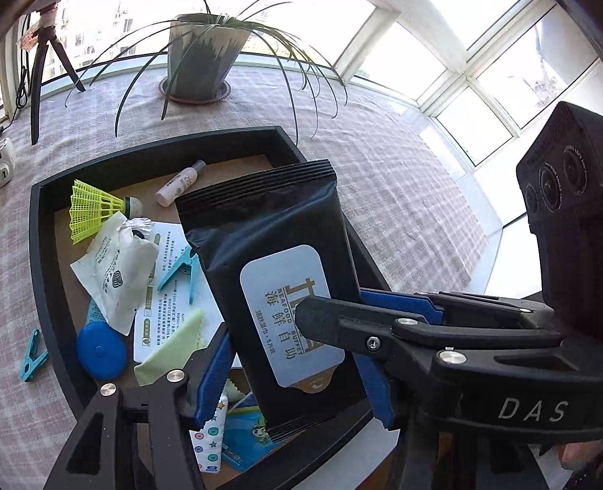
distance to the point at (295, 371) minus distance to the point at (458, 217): -465 mm
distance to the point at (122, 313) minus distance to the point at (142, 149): -51 mm
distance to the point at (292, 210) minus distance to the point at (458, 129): -889 mm
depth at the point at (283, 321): 103 mm
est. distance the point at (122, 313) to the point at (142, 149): 156 mm
